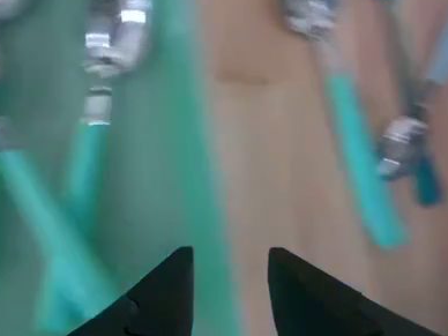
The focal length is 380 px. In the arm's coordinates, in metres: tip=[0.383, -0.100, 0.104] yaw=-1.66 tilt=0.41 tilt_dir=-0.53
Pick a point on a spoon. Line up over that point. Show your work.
Spoon: at (312, 22)
Spot straight below the gripper: (183, 234)
Error right in the image ≈ 0.075 m
Error up in the image ≈ 0.124 m
Image right, in the arm's axes = (cos(yaw), sin(yaw)) = (cos(-1.66), sin(-1.66)) = (-0.089, -0.996)
Image up, in the arm's axes = (-sin(yaw), cos(yaw)) = (0.996, -0.089)
Move = error right * image right + error up * image up = 0.075 * (-0.089, -0.996) + 0.124 * (0.996, -0.089) = (0.117, -0.086) m
Target = tip + move = (0.383, -0.100) + (0.117, -0.086) = (0.500, -0.186) m
Length of the move = sqrt(0.117^2 + (-0.086)^2) = 0.145 m
Lined up already (within 0.02 m)? 0.145 >= 0.02, so no
